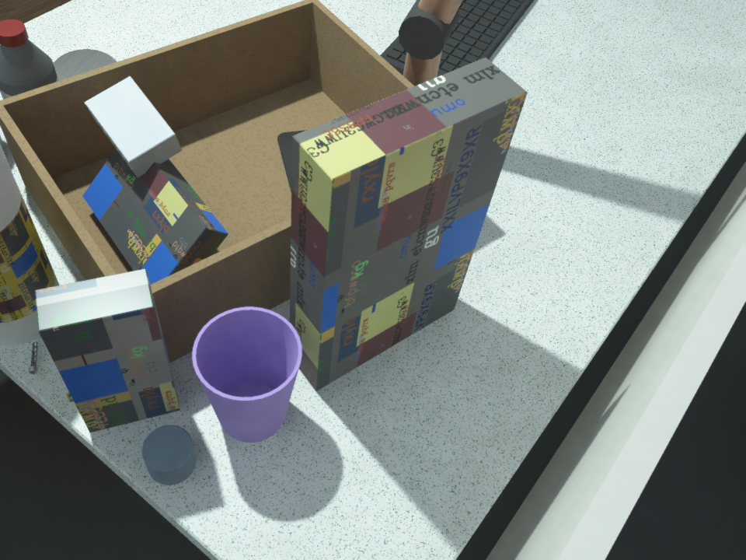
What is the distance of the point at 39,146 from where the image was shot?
0.796 metres

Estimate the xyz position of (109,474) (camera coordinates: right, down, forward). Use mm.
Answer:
(-481, 355, 1311)

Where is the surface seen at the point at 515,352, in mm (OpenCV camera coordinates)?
(151, 77, 762)

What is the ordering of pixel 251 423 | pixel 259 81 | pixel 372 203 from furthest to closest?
pixel 259 81 > pixel 251 423 > pixel 372 203

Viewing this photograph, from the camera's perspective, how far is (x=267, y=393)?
0.581 meters

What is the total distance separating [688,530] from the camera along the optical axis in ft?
4.457

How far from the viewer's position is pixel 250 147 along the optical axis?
0.900 m

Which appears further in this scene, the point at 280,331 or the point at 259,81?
the point at 259,81

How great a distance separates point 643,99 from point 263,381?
0.704 meters

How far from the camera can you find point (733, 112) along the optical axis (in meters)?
1.046

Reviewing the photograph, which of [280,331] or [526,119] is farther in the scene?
[526,119]

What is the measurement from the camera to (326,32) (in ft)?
2.959

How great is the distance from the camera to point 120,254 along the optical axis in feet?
2.567

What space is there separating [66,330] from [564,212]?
59.9 cm

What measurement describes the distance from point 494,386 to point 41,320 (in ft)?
1.407

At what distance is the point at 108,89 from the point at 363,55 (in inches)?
11.60

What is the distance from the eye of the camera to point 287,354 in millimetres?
646

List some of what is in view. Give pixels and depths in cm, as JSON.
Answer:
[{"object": "box", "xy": [109, 348], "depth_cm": 56.8}, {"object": "bolt", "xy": [33, 358], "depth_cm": 69.5}]
